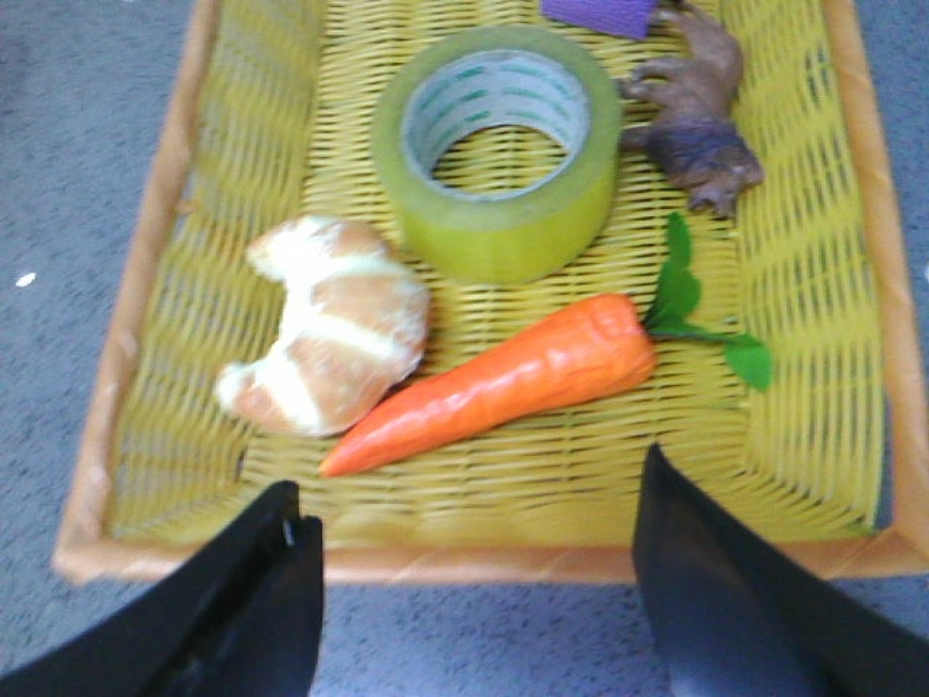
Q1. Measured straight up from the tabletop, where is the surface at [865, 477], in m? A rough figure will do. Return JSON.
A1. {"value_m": 0.05}

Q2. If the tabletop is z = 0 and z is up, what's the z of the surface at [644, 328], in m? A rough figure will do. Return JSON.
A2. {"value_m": 0.04}

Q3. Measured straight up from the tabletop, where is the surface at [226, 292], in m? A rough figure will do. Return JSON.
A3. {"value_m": 0.04}

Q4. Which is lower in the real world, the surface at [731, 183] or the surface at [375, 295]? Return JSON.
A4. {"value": "surface at [731, 183]"}

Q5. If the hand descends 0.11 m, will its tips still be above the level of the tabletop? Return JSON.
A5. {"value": true}

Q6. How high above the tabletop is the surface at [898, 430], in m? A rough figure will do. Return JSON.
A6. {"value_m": 0.07}

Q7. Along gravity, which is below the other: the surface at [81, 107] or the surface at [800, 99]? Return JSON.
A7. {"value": "surface at [81, 107]"}

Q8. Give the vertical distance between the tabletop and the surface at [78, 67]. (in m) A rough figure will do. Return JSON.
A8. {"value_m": 0.00}

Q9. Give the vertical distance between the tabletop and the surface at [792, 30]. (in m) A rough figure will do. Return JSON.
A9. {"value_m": 0.05}

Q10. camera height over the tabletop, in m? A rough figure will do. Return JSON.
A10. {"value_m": 0.31}

